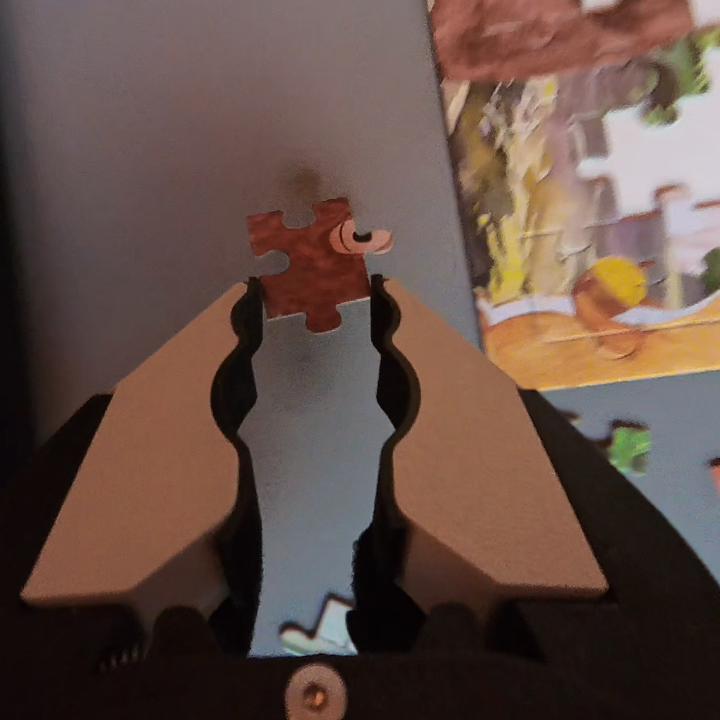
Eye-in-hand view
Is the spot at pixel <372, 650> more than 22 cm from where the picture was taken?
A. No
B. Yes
A
